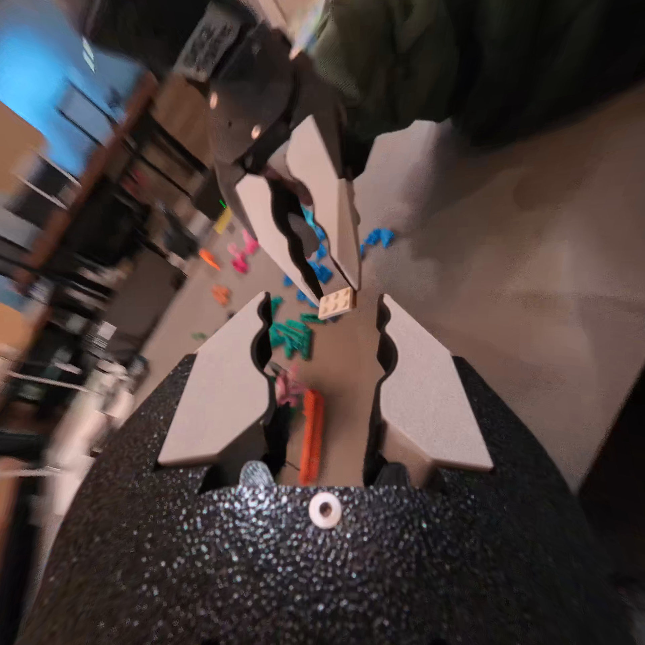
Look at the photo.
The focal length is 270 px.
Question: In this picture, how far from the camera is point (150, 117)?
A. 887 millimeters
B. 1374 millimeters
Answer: B

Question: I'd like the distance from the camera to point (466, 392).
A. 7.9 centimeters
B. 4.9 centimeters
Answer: A

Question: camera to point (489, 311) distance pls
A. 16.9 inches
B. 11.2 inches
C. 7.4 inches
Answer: C

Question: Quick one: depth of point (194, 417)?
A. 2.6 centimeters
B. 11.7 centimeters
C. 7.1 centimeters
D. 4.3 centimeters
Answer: C

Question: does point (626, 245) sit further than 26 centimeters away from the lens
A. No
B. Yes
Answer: A

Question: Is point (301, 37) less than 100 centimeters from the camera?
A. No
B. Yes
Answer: B

